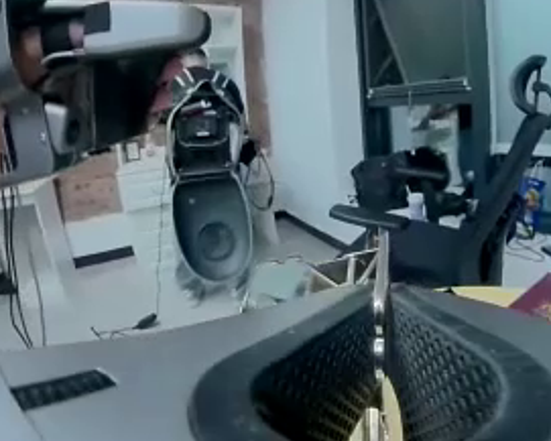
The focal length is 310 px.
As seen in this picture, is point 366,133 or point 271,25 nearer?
point 366,133

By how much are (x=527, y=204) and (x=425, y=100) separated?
78.9 centimetres

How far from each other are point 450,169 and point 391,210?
16.67 inches

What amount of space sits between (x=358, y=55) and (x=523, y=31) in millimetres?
1129

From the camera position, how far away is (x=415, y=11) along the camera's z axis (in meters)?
1.405

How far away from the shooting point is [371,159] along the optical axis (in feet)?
6.015

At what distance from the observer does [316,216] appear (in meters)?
2.416

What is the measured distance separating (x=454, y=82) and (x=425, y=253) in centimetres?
88.7

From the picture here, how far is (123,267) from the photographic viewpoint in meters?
2.668

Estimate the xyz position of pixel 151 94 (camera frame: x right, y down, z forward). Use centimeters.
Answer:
(-9.5, -8.6, 22.1)

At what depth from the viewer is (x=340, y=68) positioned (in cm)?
179.2

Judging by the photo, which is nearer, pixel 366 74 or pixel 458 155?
pixel 458 155

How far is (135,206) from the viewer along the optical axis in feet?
6.757

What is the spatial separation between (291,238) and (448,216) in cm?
135.2

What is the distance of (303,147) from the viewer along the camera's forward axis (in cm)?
230.3

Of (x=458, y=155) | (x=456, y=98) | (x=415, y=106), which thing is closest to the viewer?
(x=456, y=98)

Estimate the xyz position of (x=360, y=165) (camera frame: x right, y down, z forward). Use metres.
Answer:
(0.529, -0.338, 1.896)

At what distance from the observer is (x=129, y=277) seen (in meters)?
2.491

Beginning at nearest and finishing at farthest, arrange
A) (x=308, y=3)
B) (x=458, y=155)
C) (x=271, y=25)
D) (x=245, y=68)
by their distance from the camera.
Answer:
(x=458, y=155)
(x=308, y=3)
(x=271, y=25)
(x=245, y=68)

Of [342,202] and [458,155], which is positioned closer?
[458,155]

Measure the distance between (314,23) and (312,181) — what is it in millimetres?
1148

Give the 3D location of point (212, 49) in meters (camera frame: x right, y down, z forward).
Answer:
(-0.563, -1.271, 2.249)

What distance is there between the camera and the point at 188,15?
17.6 centimetres
